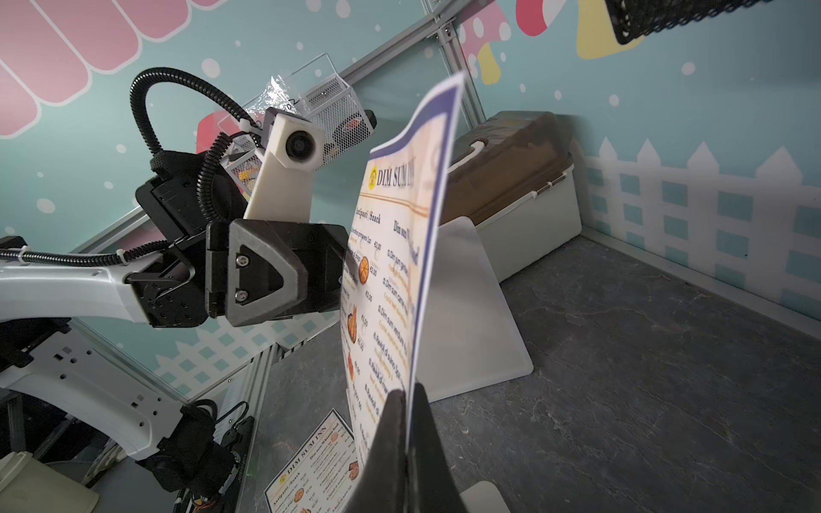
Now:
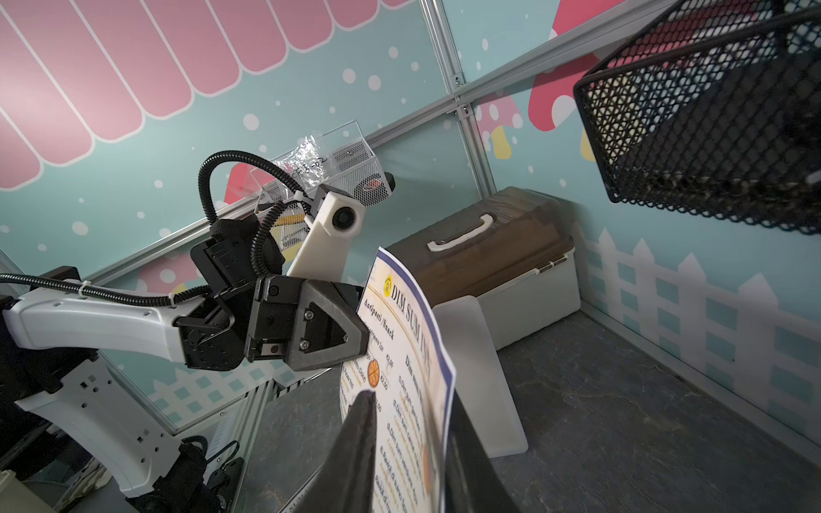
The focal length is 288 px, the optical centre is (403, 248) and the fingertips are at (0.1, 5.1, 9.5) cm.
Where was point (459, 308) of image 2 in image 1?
[453, 229]
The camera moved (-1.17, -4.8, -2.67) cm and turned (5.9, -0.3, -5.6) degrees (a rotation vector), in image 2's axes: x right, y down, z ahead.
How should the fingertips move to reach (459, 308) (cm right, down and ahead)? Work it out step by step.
Match in image 1: (453, 229)
Lens distortion: small, but non-square pixels can throw off triangulation
Depth ≈ 35.4 cm
Right of the camera ≈ 6.8 cm
Down from the camera ≈ 6.9 cm
From the fingertips = (right, down, depth) - fingertips = (6.8, 6.9, 35.4) - (0.1, 5.1, 9.5) = (6.7, 1.8, 25.9) cm
If I closed now, would that point be between the fingertips? no
